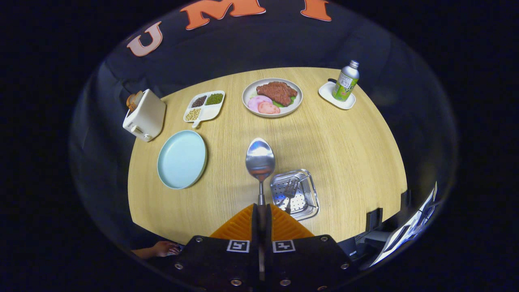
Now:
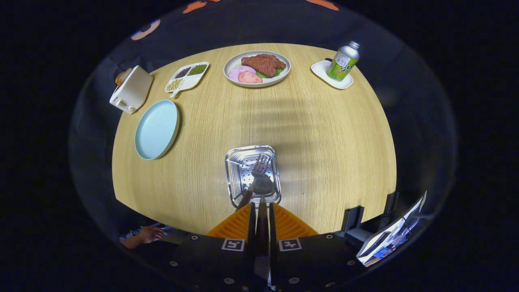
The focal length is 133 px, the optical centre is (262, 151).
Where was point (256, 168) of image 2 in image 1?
[287, 190]
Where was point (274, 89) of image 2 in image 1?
[291, 118]
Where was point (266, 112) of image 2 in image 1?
[289, 140]
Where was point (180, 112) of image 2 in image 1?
[206, 143]
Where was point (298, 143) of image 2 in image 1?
[319, 164]
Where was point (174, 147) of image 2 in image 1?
[204, 177]
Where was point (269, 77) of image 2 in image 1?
[285, 106]
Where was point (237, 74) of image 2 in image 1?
[256, 105]
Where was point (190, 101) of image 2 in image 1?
[213, 132]
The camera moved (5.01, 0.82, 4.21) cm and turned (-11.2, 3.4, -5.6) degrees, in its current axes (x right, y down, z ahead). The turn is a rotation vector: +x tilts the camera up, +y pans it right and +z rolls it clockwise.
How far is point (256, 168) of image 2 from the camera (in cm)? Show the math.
Same point in image 1: (287, 190)
Lens distortion: too large to triangulate
Depth by eye ≈ 28.0 cm
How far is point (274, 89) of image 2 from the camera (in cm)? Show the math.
Same point in image 1: (291, 118)
Lens distortion: too large to triangulate
Depth by eye ≈ 33.0 cm
